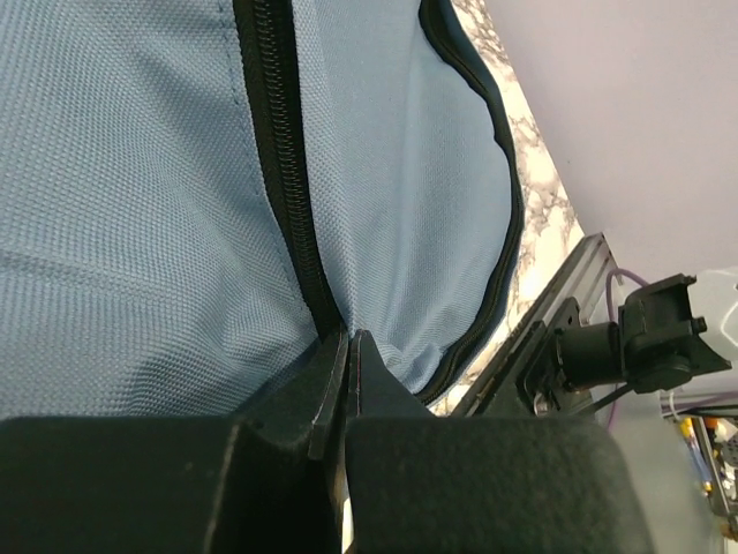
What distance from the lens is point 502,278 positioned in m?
0.243

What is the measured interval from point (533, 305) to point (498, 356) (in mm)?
107

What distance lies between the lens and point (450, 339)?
0.210 metres

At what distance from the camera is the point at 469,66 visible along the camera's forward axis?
0.270 meters

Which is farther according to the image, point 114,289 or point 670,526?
point 670,526

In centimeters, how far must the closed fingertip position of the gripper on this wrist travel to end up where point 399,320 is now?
4.5

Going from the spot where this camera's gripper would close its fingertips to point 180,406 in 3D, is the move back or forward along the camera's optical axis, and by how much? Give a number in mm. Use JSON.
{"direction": "back", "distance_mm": 34}

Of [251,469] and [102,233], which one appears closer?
[251,469]

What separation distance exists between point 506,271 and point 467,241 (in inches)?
1.43

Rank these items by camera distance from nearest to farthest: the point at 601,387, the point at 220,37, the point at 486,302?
the point at 220,37 < the point at 486,302 < the point at 601,387

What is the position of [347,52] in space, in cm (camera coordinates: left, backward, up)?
(1.0, -17.6, 9.0)

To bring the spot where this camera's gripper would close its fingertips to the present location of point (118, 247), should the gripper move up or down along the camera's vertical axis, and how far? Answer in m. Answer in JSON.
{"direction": "up", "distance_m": 0.027}

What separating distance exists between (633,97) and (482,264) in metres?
0.537

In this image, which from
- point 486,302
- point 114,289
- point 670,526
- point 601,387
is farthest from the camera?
point 670,526

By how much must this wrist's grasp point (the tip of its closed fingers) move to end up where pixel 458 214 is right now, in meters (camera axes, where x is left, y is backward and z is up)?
(-0.049, -0.076, 0.053)

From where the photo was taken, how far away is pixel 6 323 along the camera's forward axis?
9.0 centimetres

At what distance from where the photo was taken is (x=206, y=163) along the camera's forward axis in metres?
0.135

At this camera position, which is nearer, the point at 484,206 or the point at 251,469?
the point at 251,469

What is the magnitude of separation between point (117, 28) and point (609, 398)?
0.521 m

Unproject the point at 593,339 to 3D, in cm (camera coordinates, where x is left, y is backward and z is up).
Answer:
(-21.8, -44.5, -5.7)

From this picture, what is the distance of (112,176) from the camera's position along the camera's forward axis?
0.111 meters

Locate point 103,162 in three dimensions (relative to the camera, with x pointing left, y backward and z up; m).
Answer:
(0.066, -0.110, 0.029)

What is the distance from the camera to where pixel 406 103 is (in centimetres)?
21.9

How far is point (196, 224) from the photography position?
128 millimetres

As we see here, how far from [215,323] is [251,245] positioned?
3.0 centimetres

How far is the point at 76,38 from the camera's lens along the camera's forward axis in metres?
0.109
